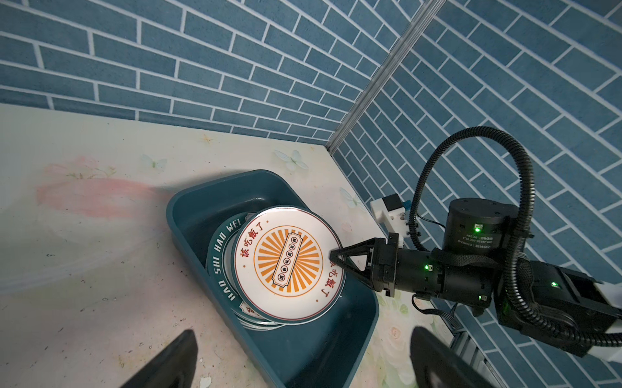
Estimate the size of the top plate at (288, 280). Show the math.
Physical span ≈ 15.9 cm
Edges: (233, 265), (336, 265)
Apparent span = 336 - 233 = 103 px
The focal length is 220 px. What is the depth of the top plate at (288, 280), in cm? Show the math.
Depth = focal length · physical span / apparent span = 220 · 15.9 / 103 = 34.0 cm
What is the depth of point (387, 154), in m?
0.75
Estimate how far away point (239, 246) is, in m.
0.32
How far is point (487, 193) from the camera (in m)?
0.57
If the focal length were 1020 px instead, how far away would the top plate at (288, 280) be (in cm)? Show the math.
Depth = focal length · physical span / apparent span = 1020 · 15.9 / 103 = 157.5 cm
